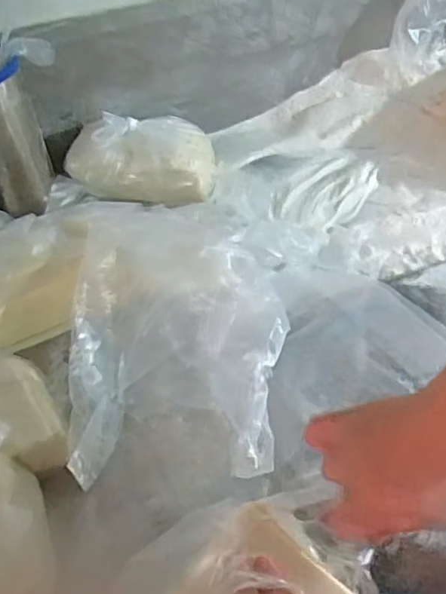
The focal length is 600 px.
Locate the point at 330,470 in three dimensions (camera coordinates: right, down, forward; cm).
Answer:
(7.6, 12.3, 42.0)

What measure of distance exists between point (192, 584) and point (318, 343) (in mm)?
269

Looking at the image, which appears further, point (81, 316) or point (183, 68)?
point (183, 68)

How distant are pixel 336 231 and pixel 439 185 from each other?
0.167 m

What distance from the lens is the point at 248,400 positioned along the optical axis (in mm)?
527

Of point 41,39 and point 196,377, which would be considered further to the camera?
point 41,39

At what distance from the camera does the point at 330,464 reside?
420mm

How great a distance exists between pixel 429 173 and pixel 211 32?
0.345 m

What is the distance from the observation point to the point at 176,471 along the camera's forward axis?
0.529 meters

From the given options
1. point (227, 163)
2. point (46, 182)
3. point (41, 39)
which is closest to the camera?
point (41, 39)

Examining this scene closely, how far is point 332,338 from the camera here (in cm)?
59.9

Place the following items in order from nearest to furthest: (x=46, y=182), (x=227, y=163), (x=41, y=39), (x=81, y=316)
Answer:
1. (x=81, y=316)
2. (x=41, y=39)
3. (x=46, y=182)
4. (x=227, y=163)

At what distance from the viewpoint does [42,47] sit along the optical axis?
654mm

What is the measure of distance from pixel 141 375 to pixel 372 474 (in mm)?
282

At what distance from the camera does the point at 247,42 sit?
31.72 inches

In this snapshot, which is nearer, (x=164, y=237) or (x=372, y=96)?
(x=164, y=237)

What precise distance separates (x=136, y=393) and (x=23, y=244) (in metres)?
0.192

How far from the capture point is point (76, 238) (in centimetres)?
62.7

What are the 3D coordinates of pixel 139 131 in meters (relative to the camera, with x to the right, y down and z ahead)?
(-0.098, -0.196, 0.705)

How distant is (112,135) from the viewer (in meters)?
0.694

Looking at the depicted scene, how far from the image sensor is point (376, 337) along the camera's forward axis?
0.601 m

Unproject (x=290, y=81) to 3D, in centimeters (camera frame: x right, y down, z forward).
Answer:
(9.8, -31.5, 87.3)

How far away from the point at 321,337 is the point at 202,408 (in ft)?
0.461
